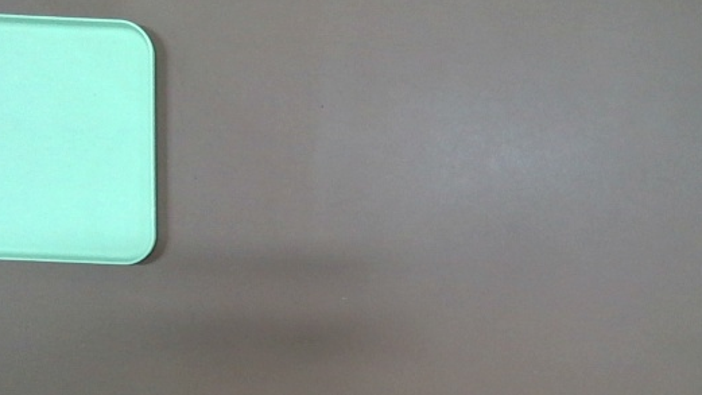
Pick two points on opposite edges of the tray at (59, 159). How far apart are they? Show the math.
Actual size ≈ 26.5 cm
Edge pixels: (59, 18), (59, 260)
Apparent size = 260 − 18 = 242 px
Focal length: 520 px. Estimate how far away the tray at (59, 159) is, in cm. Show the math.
Distance = focal length × actual size / apparent size = 520 × 26.5 / 242 = 56.9 cm
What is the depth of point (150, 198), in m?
0.58
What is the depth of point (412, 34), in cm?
56.1
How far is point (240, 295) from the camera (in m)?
0.59
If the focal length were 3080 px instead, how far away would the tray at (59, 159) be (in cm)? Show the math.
Distance = focal length × actual size / apparent size = 3080 × 26.5 / 242 = 337.3 cm
